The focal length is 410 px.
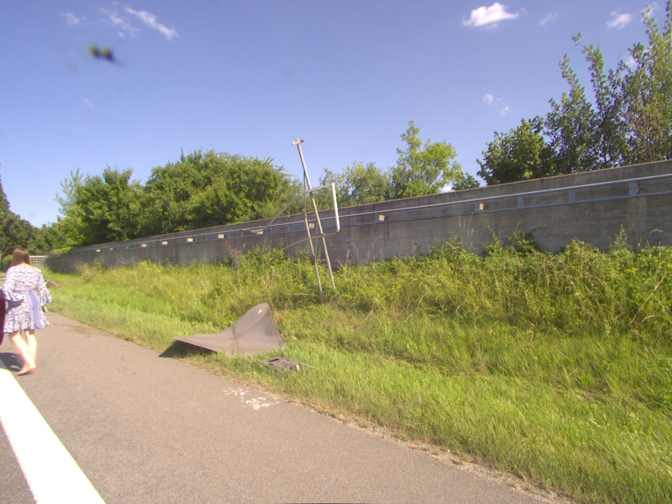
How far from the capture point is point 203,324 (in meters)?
10.4

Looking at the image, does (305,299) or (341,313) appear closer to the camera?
(341,313)

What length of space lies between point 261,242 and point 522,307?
9.05 metres

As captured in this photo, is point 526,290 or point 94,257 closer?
point 526,290

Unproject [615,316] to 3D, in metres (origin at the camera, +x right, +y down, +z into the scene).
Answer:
(3.76, 0.84, 5.64)

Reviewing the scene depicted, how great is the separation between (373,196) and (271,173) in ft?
21.3

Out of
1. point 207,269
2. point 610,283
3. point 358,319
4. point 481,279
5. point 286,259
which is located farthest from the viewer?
point 207,269

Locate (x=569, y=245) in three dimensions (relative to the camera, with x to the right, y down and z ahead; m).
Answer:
(4.08, -0.11, 7.34)

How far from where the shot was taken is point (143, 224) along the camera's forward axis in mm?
24046

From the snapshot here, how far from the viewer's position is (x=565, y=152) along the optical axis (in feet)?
28.8

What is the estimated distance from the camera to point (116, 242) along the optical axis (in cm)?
2407

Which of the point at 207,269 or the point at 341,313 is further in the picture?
the point at 207,269

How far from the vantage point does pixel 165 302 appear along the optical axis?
13.5 meters

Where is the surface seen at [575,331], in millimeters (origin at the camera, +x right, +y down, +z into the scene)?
(3415, 1091, 5964)

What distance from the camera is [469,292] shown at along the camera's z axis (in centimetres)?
732

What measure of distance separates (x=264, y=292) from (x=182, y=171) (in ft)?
39.4

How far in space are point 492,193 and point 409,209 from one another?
1.78 meters

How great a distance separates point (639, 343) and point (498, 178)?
515 centimetres

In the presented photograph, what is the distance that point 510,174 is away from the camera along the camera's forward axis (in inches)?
380

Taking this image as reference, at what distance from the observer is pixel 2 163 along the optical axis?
50181 mm

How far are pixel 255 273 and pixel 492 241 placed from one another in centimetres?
678

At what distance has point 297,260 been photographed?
11.9m

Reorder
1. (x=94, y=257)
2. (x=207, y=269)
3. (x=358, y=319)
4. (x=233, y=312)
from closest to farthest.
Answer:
1. (x=358, y=319)
2. (x=233, y=312)
3. (x=207, y=269)
4. (x=94, y=257)
